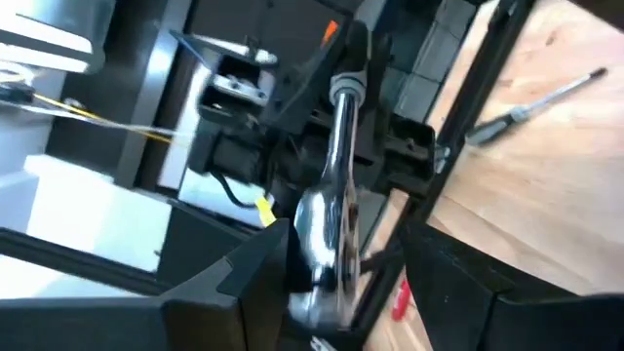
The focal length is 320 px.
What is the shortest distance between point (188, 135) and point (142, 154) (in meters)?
0.495

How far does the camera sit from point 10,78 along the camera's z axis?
7.264 feet

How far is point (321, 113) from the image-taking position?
23.2 cm

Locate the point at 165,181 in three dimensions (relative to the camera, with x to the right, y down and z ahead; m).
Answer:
(-1.553, 0.056, 3.187)

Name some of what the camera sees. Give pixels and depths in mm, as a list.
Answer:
- polished chrome shaft [335, 167]: 126 mm

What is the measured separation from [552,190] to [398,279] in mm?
331

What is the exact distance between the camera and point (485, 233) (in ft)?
1.455

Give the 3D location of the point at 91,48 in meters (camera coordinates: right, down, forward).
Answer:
(-1.445, -0.816, 1.982)

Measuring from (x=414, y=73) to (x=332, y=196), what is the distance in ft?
10.573

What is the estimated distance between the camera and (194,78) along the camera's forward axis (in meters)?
3.066

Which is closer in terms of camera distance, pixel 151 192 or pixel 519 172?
pixel 519 172

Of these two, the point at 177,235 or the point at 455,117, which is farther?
the point at 177,235

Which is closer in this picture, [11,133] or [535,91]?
[535,91]

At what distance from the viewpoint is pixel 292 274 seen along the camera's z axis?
0.100 meters

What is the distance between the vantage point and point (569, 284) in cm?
31.0

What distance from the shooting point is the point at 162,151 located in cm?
314.9

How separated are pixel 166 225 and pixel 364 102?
3302 millimetres

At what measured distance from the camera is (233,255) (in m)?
0.074
